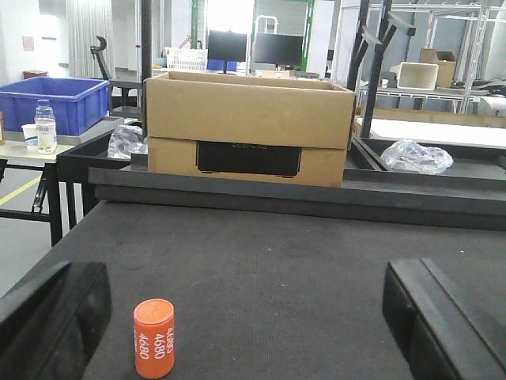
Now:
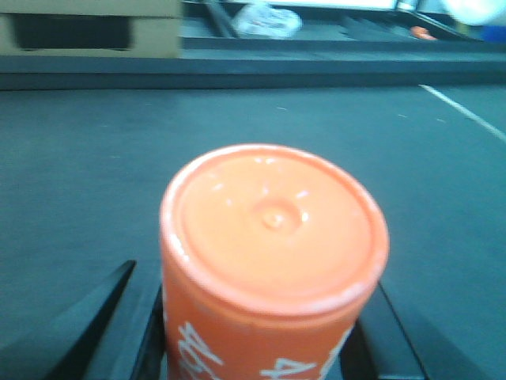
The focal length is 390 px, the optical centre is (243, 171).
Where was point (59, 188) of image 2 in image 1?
[229, 309]
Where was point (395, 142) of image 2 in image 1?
out of view
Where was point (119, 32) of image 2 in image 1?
[288, 160]
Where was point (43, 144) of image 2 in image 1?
[214, 260]
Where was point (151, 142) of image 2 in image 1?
[316, 272]
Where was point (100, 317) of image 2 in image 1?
on the gripper
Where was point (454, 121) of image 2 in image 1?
out of view
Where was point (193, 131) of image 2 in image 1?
[359, 265]
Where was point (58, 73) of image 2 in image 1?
[230, 194]
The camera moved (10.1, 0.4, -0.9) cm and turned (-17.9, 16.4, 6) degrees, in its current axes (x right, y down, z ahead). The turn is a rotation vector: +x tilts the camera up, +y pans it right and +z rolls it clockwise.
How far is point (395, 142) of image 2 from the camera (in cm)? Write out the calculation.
Match in image 1: out of view, so can't triangulate
Depth by eye ≈ 83.4 cm
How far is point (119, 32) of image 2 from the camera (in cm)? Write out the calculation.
Match in image 1: (288, 160)
Lens distortion: small
Without the rotation = (288, 160) rotated by (17.9, -16.4, -6) degrees = (166, 32)
Disparity in x = 166 - 119 = 47 px
Pixels from centre = 166 - 243 = -77 px
Depth = (focal length * move right - pixels from centre * move ahead) / disparity = (390 * 10.1 - (-77) * (-0.9)) / 47 = (3939 - 69.3) / 47 = 3869.7 / 47 = 82.3 cm
